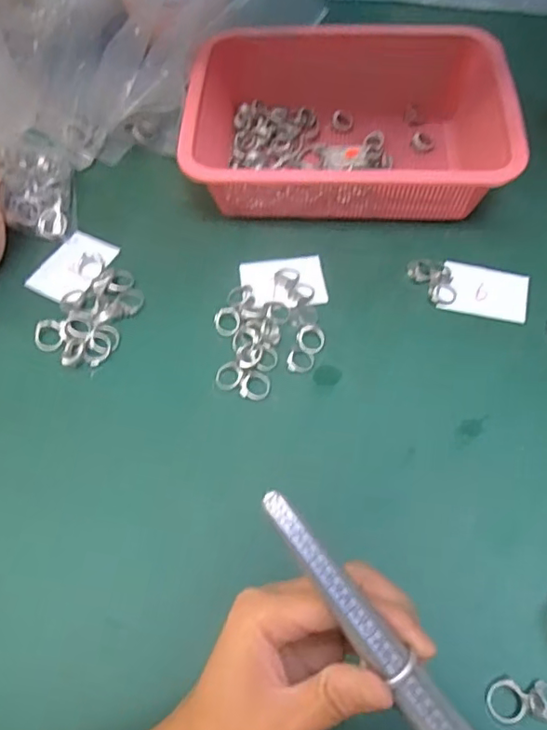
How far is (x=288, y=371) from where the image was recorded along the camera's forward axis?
0.474m

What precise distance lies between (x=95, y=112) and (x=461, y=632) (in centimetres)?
60.8

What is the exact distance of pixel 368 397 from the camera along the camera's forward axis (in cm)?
46.2

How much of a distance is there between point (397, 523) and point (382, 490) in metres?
0.027

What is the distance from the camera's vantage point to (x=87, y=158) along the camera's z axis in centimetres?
61.5

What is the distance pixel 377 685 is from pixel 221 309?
34.3 centimetres

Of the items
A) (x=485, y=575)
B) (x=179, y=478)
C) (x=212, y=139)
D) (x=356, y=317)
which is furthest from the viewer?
(x=212, y=139)

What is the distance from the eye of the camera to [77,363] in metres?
0.478

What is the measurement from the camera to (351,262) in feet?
1.767

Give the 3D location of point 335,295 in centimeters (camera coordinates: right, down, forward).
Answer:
(5.6, -6.3, 51.4)

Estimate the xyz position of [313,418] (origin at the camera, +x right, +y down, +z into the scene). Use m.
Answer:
(0.033, 0.043, 0.459)

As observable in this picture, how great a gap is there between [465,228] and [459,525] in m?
0.294

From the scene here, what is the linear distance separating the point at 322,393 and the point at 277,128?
31.6 centimetres

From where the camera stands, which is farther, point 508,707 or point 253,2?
point 253,2

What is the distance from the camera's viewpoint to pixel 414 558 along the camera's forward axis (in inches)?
16.23

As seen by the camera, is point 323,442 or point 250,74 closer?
point 323,442

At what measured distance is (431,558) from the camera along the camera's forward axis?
0.410m

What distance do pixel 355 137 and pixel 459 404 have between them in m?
0.338

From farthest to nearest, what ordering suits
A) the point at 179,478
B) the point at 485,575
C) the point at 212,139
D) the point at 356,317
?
the point at 212,139 → the point at 356,317 → the point at 179,478 → the point at 485,575

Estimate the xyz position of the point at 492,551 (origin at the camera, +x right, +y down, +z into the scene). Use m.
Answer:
(0.156, 0.133, 0.405)

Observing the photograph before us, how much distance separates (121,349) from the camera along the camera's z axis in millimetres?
490

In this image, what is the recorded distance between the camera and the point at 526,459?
1.418 feet

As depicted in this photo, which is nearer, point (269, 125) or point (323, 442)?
point (323, 442)
